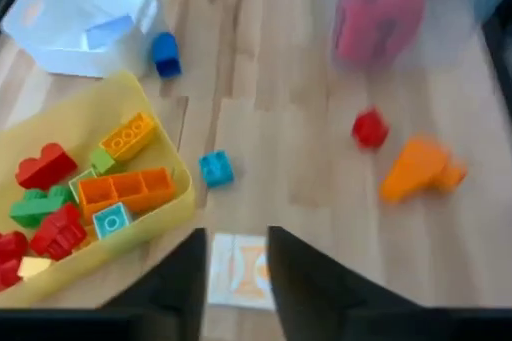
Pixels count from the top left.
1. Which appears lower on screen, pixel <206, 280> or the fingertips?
pixel <206, 280>
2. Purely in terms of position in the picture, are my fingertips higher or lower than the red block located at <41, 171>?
lower
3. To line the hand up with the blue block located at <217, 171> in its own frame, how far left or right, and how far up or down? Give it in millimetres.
3 mm to the left and 55 mm down
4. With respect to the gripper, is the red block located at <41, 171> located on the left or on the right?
left
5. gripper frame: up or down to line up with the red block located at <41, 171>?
down
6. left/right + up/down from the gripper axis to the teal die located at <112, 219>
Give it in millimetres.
109 mm to the left and 90 mm down
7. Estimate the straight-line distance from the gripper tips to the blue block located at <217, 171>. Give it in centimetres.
around 24.9 cm
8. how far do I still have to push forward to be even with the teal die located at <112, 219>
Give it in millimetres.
around 196 mm
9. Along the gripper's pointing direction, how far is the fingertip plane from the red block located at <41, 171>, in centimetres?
around 26.3 cm
